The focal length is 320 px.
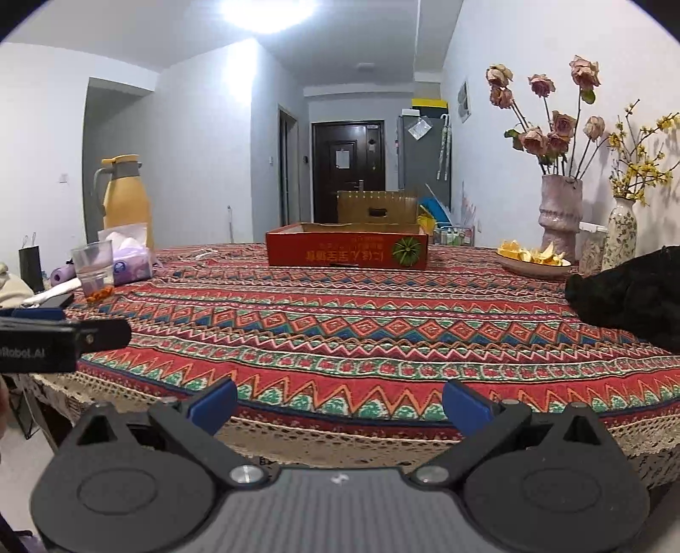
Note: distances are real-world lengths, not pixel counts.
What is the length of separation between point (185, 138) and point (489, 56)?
2.903 m

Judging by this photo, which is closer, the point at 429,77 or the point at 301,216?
the point at 429,77

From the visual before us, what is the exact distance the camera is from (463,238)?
2085 mm

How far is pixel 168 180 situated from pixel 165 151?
1.122 feet

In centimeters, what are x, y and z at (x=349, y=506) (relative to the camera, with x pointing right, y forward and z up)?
(0.1, 4.7, -3.5)

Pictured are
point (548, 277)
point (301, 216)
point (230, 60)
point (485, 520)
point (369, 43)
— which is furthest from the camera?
point (301, 216)

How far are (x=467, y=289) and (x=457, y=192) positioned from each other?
253.7cm

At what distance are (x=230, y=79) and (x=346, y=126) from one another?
2317mm

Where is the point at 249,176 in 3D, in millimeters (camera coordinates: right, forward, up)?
(-889, 2762, 1255)

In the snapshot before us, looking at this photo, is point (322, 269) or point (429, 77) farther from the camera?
point (429, 77)

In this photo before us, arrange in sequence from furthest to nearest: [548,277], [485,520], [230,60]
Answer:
[230,60]
[548,277]
[485,520]

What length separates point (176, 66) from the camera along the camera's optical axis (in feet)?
7.904

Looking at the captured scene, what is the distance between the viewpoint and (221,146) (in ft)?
8.805

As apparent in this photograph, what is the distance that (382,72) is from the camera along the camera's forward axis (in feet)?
11.137

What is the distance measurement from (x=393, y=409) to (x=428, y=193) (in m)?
3.155

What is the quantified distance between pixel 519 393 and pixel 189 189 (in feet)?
11.265

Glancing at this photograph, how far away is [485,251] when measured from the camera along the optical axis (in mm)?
807

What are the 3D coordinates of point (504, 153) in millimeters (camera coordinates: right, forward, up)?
(838, 1338, 792)

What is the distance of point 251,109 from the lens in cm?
254.5

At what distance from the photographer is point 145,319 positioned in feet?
1.196

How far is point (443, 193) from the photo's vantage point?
2.956 m

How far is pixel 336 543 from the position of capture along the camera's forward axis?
0.039m
